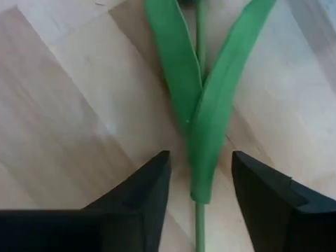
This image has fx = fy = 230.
Q: In this picture, how far from the camera is the green stalk @ (x=199, y=217)? Answer in centimeters.
A: 11.2
Q: Estimate the distance from the camera to the spot at (x=103, y=160). Answer in centimeters.
A: 10.9
Q: please estimate depth for the spot at (x=318, y=125)
Answer in centimeters.
A: 12.1
